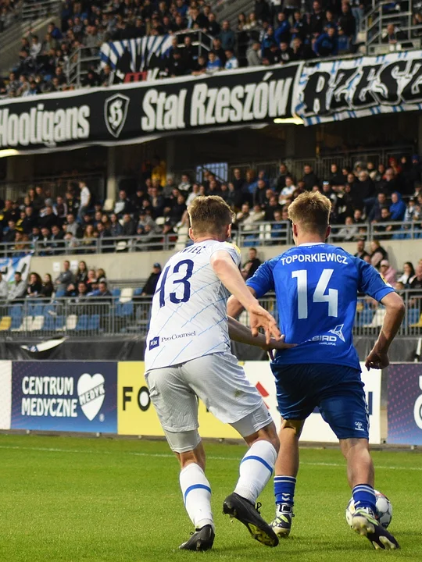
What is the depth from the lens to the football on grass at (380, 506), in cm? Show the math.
Edge pixels: (345, 510), (392, 510)
Real size across the line of sight ≈ 29.1 cm
Apparent size = 392 - 345 = 47 px
Focal length ≈ 1270 px
Depth = focal length · real size / apparent size = 1270 · 29.1 / 47 = 786.3 cm
